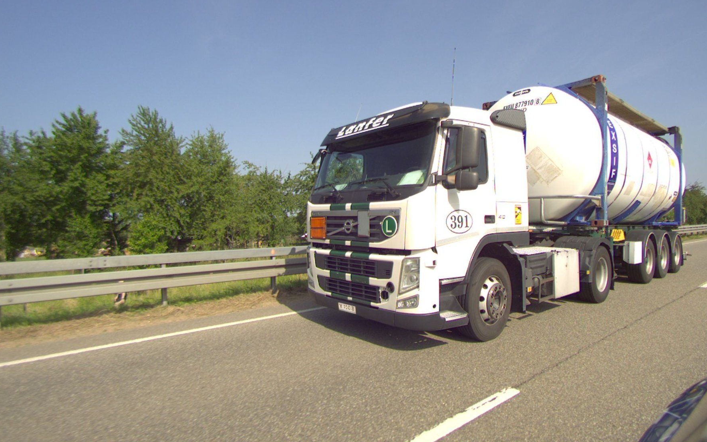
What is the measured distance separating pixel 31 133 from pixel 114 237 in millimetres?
11013

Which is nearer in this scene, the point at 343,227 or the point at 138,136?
the point at 343,227

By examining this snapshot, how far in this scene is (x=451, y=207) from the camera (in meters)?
4.42

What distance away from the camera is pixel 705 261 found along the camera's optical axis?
12.9 metres

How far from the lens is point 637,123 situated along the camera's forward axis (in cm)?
980

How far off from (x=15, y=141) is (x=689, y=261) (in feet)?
130

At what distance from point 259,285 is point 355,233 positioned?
13635mm

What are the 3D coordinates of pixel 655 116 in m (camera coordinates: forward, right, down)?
(9.93, 7.60, -2.52)

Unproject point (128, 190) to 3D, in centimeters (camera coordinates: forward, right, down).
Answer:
(3279, -1852, -239)

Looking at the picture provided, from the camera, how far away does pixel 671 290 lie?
7.99 m

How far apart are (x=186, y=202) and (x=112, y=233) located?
665cm

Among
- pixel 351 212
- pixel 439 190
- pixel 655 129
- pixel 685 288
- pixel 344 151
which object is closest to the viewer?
pixel 439 190

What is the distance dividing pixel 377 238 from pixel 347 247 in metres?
0.67

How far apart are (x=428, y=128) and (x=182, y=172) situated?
112ft

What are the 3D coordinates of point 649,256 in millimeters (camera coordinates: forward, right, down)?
(8910, 6653, 768)

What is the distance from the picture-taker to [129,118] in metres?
32.0

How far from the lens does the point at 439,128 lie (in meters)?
4.65

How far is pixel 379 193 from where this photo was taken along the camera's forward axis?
5127 millimetres

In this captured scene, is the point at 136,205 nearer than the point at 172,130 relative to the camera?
Yes

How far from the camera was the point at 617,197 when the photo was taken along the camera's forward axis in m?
8.08

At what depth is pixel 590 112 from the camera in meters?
6.95

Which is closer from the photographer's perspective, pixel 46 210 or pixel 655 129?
pixel 655 129

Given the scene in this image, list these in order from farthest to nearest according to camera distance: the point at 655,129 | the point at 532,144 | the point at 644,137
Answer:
1. the point at 655,129
2. the point at 644,137
3. the point at 532,144
